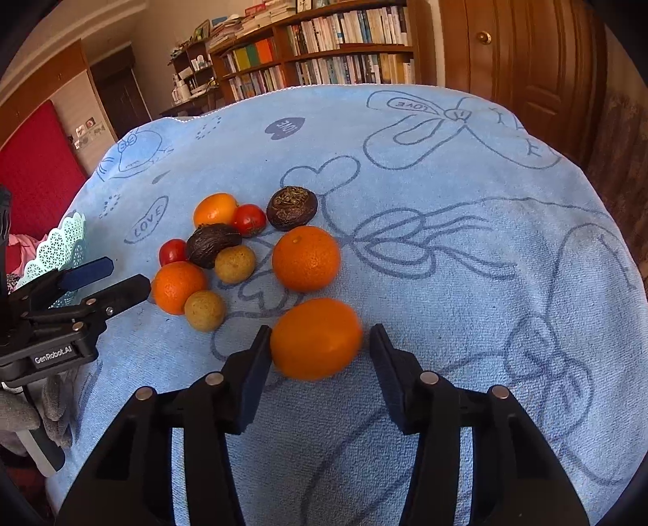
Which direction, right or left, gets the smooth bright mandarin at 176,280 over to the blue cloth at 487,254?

right

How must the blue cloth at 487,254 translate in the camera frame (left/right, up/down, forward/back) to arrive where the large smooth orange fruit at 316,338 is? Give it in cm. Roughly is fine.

left by 11 cm, down by 4 cm and back by 4 cm

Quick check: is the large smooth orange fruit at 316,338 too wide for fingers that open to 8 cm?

nope

